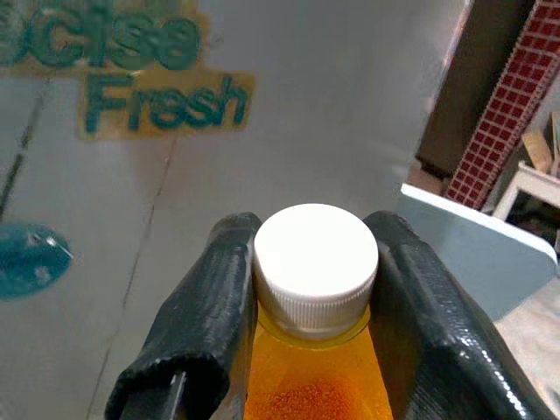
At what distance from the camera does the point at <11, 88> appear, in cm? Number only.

15.7

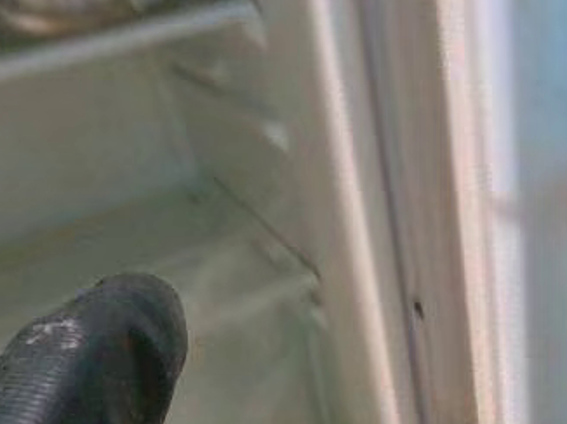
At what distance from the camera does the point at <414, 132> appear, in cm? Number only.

31.7

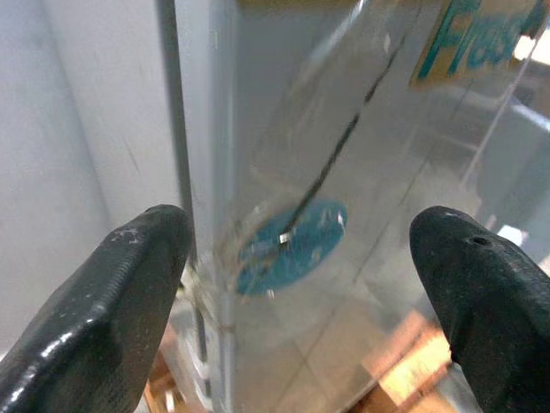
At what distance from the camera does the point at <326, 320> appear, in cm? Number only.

29.3

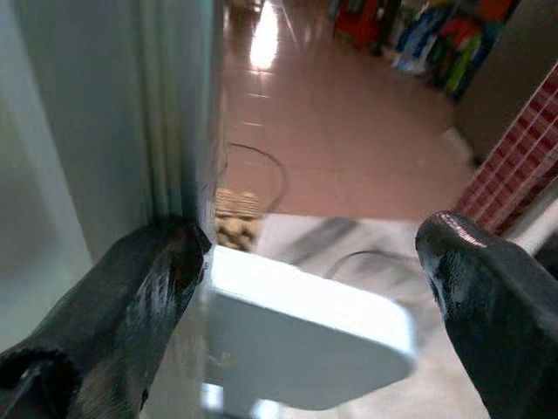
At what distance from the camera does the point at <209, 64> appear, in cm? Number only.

7.5

